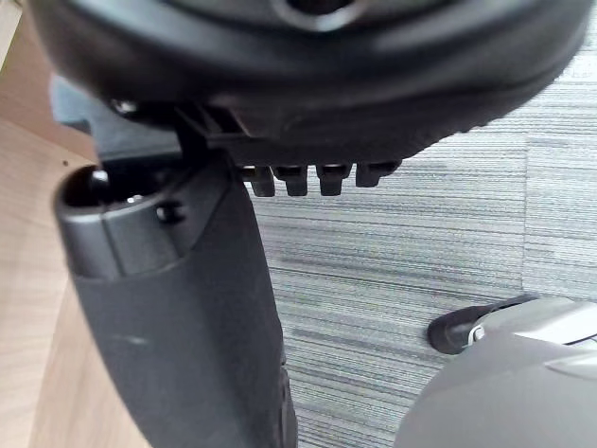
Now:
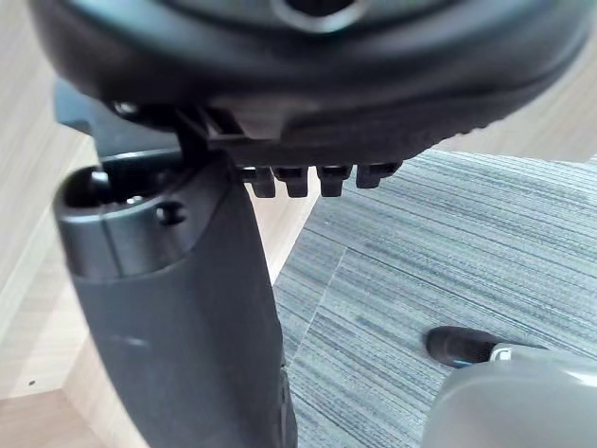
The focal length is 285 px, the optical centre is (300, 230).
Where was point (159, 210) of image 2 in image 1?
on the gripper
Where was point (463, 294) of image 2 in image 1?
[374, 278]
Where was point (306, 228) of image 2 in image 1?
hidden
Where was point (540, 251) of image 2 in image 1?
[423, 221]
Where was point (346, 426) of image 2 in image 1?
[311, 439]
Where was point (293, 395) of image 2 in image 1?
hidden
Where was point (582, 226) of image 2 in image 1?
[449, 190]
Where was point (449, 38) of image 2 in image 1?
on the gripper
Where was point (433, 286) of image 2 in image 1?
[349, 279]
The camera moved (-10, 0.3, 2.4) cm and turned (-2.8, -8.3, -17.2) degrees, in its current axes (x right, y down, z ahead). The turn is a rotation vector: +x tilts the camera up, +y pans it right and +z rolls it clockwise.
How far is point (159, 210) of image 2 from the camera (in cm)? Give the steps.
Match in image 1: it moves with the camera, so can't triangulate
Depth ≈ 4.9 cm
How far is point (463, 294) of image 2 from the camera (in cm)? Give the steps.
Match in image 1: (374, 278)
Lens distortion: small
Without the rotation = (374, 278) rotated by (2.8, 8.3, 17.2) degrees = (402, 293)
Disparity in x = 402 − 463 = -61 px
Pixels from centre = 402 − 300 = 102 px
Depth = (focal length × move right − pixels from centre × move ahead) ÷ disparity = (285 × (-10) − 102 × 2.4) ÷ (-61) = (-2850 − 244.8) ÷ (-61) = -3094.8 ÷ (-61) = 50.7 cm
